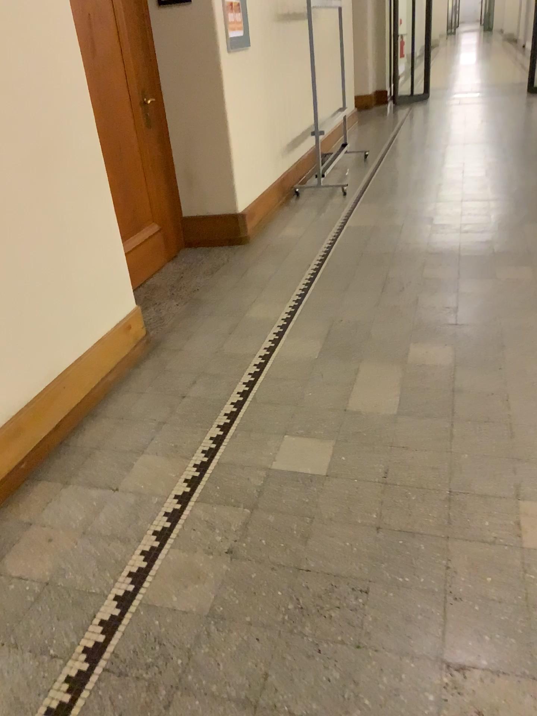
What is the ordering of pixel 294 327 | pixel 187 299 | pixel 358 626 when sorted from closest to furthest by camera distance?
1. pixel 358 626
2. pixel 294 327
3. pixel 187 299

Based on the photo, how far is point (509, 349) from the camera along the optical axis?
262cm

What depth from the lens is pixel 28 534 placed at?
1.90 m

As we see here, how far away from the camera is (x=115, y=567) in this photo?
1.75 m

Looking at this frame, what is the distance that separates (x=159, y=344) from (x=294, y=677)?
6.25 ft

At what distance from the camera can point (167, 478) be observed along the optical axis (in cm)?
209

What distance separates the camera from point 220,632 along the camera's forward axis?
1528 mm

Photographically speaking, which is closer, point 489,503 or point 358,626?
point 358,626

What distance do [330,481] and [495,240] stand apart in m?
2.54

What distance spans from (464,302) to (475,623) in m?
1.95

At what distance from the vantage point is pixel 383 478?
1.99 meters

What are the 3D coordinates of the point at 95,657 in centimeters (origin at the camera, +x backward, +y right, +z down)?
(-151, -44, 78)

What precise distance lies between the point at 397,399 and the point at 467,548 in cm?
78

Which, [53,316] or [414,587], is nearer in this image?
[414,587]

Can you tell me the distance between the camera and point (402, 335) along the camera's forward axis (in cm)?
285

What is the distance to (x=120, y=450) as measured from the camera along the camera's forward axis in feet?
7.41

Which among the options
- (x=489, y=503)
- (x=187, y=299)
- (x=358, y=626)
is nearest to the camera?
(x=358, y=626)

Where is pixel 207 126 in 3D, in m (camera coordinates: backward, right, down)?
(-4.03, -0.41, -1.52)

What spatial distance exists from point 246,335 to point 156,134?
1.68 m

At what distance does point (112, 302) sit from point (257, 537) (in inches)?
55.1

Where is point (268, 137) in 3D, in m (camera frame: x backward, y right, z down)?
(-4.70, 0.01, -1.68)

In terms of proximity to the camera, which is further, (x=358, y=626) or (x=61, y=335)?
(x=61, y=335)

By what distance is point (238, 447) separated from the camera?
87.2 inches
